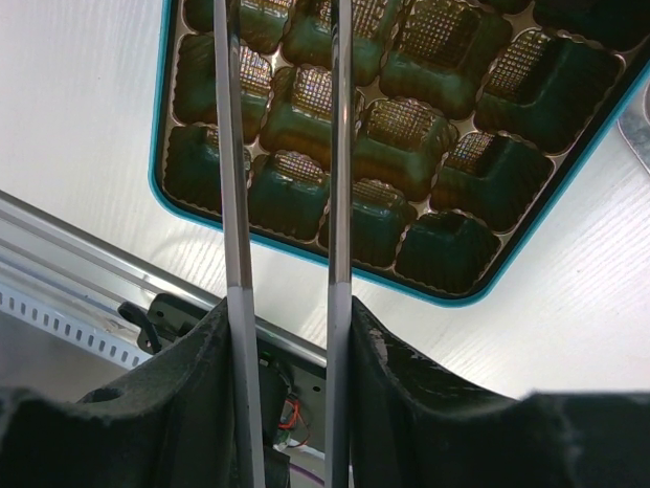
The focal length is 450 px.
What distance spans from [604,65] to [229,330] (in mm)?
173

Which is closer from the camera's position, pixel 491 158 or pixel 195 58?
pixel 195 58

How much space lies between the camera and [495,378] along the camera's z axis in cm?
34.9

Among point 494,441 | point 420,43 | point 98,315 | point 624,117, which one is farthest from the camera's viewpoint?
point 98,315

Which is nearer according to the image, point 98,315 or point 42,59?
point 42,59

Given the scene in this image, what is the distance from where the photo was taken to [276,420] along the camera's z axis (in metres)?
0.33

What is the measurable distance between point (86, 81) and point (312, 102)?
147mm

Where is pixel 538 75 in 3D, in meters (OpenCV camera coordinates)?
(0.098, -0.077, 0.214)

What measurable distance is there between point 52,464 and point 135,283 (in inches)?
13.20

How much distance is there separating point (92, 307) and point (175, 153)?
8.28 inches

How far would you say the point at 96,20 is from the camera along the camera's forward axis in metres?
0.24

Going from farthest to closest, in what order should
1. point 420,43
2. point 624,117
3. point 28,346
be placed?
point 28,346
point 624,117
point 420,43

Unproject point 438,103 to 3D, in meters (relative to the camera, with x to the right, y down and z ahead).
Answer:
(0.048, -0.061, 0.199)

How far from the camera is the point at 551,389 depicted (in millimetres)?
347

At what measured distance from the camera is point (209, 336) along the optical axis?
0.339 ft

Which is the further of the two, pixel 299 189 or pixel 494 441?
pixel 299 189

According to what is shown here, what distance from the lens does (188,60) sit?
0.20 m

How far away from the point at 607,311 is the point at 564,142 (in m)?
0.16

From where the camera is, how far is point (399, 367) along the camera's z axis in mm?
88

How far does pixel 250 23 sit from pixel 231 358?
15.2 centimetres

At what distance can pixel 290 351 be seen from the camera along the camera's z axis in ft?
1.20

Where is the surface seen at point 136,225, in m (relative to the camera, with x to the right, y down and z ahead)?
(-0.136, -0.013, 0.317)

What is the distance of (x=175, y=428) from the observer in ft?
0.20
